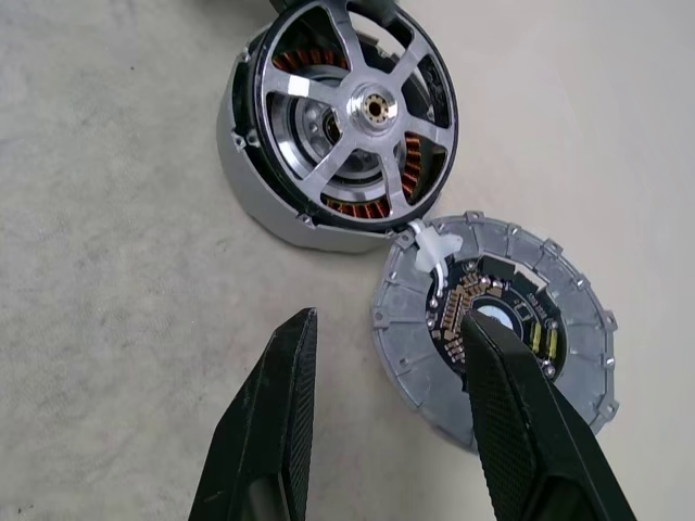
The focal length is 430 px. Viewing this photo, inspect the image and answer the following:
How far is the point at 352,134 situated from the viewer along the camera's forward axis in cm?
14.4

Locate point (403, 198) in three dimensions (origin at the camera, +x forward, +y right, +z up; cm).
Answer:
(15.2, 2.1, 2.1)

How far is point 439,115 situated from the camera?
0.16 metres

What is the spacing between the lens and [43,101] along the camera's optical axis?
0.14m

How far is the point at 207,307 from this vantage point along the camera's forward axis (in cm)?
14.4

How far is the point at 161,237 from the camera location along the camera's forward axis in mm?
145

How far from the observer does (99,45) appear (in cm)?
15.7

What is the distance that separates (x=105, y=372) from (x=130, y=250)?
0.130ft

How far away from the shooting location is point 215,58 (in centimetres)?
17.3

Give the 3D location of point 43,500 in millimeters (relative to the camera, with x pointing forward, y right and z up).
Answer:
(112, -79, -64)

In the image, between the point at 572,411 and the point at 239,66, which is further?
the point at 239,66

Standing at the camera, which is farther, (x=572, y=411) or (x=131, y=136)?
(x=131, y=136)

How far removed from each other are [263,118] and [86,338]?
0.281 ft

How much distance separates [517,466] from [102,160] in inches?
5.93

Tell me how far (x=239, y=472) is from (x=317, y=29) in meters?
0.14

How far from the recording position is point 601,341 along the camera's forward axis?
14.4 centimetres

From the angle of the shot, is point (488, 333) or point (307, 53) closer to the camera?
point (488, 333)

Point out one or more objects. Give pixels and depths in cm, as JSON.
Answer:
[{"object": "spoked rotor", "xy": [361, 106], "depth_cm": 14.2}, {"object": "lid", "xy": [575, 313], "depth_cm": 14.8}, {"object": "motor housing", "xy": [261, 192], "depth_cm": 14.1}]
